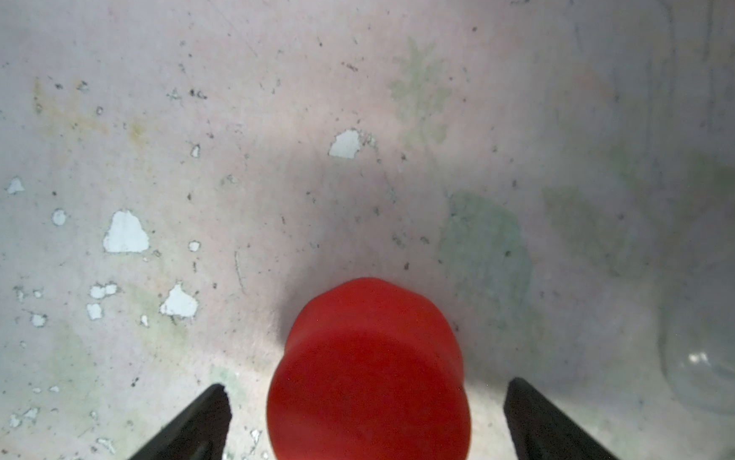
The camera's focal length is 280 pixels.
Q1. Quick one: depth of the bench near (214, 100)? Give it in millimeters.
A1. About 108 millimeters.

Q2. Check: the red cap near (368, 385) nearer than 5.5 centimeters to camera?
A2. No

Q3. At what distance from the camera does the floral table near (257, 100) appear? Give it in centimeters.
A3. Approximately 10.7 centimeters.

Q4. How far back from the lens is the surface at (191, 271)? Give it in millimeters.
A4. The depth is 117 millimeters.

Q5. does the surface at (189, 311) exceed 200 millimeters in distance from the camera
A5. No

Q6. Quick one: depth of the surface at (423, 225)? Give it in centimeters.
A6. Close to 10.7 centimeters.

